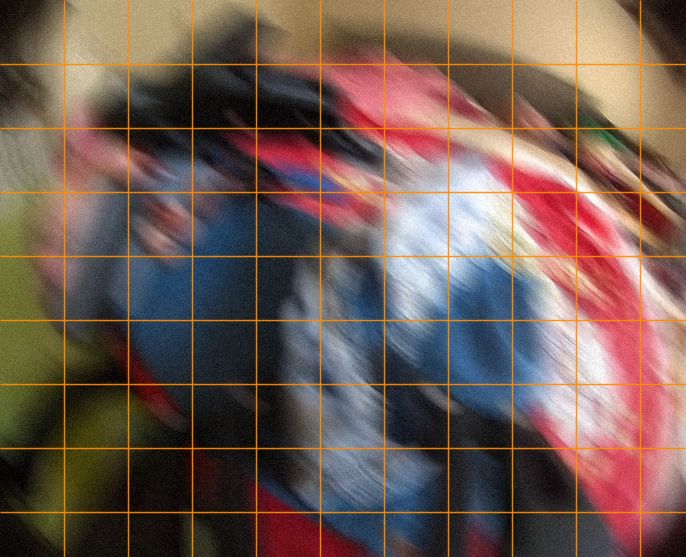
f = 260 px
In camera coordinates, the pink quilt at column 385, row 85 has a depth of 72.7 cm.
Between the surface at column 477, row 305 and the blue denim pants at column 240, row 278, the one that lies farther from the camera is the blue denim pants at column 240, row 278.
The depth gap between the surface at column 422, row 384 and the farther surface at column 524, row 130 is 99.5 cm.
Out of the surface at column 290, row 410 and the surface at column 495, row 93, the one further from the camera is the surface at column 495, row 93.
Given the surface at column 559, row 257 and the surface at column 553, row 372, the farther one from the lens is the surface at column 559, row 257.
